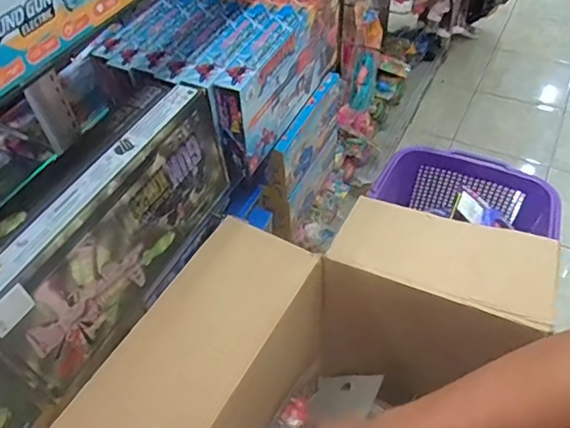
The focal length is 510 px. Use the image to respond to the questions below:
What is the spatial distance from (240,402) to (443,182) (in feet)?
1.747

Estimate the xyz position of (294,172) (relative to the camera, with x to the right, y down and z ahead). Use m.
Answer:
(0.021, -0.088, 1.073)

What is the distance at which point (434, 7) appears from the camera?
210.9 centimetres

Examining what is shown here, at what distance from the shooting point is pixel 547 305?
56.8cm

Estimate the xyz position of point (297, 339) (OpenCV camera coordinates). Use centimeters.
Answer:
(1.7, 16.9, 68.7)

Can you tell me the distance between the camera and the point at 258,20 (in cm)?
88.6

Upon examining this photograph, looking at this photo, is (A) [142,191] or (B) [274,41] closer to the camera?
(A) [142,191]

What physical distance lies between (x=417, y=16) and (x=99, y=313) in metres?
1.965

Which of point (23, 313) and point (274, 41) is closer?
point (23, 313)

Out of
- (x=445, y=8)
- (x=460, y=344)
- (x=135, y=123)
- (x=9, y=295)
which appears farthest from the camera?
(x=445, y=8)

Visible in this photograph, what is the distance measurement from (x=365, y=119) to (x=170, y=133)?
135.0cm

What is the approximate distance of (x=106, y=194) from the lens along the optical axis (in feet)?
2.082

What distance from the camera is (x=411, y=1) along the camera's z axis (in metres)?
2.100

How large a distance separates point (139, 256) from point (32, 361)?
19.1cm

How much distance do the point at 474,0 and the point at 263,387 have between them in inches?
82.83

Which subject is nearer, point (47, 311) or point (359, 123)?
point (47, 311)

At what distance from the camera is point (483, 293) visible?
581mm

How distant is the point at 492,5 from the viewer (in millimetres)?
2291

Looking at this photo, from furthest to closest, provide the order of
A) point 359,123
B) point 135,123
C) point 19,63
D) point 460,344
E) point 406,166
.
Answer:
point 359,123, point 406,166, point 135,123, point 460,344, point 19,63

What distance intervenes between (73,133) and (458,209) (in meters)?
0.683

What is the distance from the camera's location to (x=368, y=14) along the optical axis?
141.1cm

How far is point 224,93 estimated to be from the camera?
778 millimetres

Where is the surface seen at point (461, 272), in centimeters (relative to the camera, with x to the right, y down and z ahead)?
(20.8, 6.9, 60.4)
